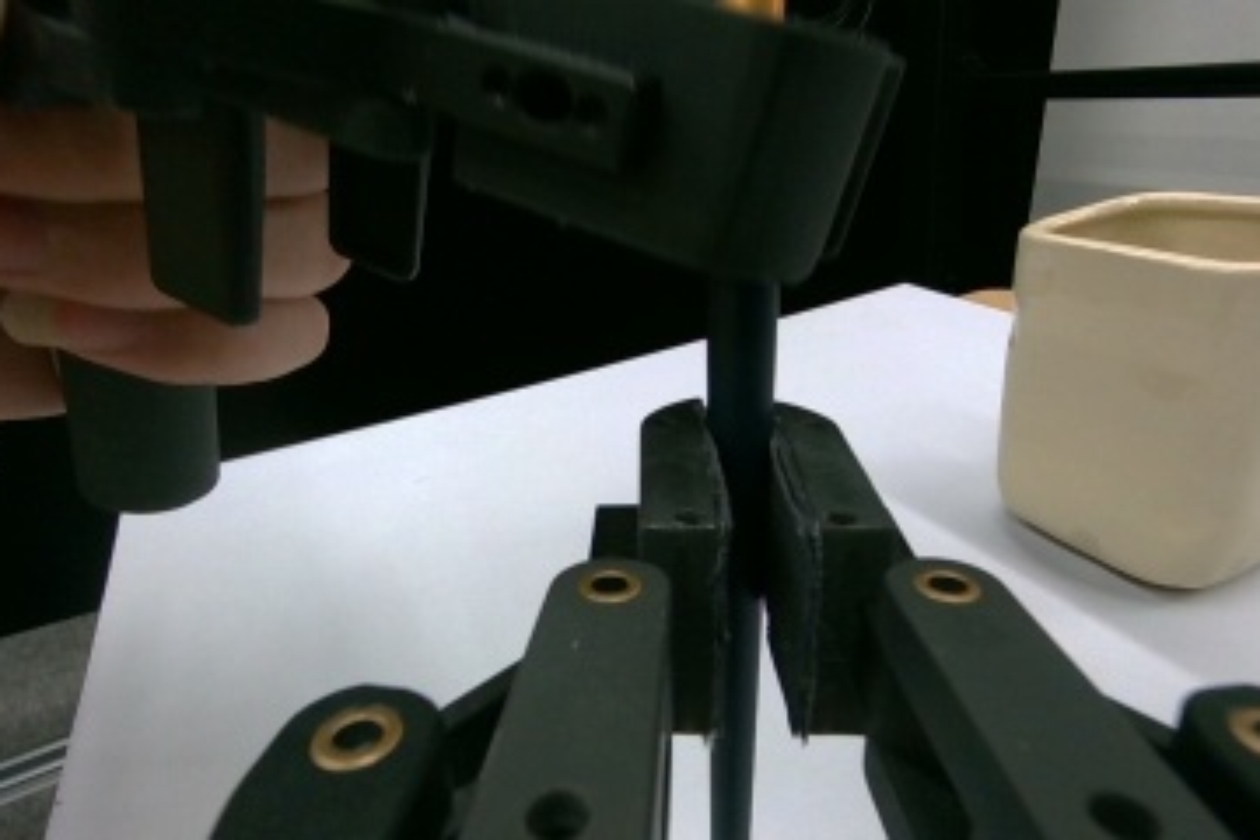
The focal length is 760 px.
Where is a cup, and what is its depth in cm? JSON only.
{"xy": [1202, 299], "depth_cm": 19.7}
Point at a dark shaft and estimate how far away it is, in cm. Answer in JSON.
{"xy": [743, 302], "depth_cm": 7.7}
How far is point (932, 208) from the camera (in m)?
1.296
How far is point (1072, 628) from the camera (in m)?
0.231
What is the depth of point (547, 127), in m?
0.076
